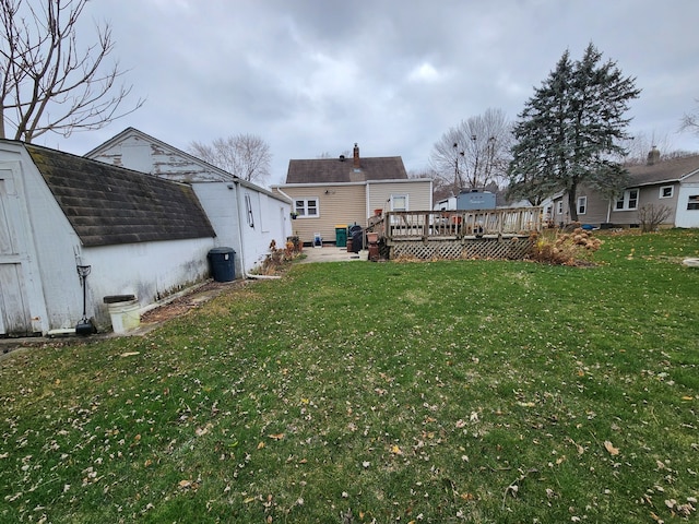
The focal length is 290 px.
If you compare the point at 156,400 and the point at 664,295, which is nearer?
the point at 156,400

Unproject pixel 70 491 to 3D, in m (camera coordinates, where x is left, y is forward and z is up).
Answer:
(1.85, 1.92, -1.52)

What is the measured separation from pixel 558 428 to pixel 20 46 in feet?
42.7

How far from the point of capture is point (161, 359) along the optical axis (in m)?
3.76

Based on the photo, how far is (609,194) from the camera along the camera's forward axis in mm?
19719

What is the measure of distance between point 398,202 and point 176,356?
52.0 feet

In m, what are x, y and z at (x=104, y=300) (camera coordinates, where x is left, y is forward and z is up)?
(3.98, 4.71, -0.63)

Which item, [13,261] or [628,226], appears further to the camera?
[628,226]

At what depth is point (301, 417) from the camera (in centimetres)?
265

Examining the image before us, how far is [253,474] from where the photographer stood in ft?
6.75

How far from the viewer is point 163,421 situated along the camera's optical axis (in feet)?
8.55

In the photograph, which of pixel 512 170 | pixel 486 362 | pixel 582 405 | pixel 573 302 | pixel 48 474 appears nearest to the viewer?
pixel 48 474

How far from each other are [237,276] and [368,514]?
811cm

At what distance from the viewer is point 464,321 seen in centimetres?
468

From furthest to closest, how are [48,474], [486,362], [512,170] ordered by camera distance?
1. [512,170]
2. [486,362]
3. [48,474]

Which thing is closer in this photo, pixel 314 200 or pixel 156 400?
pixel 156 400

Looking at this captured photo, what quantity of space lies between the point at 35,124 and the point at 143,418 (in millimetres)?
11081

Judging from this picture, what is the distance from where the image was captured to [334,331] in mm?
4508

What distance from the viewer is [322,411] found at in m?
2.73

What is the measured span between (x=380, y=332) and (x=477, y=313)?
1834 mm

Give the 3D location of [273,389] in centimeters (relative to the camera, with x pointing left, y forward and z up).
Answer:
(81, 308, -135)

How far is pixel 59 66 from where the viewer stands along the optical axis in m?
7.96

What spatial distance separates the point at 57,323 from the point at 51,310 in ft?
0.72
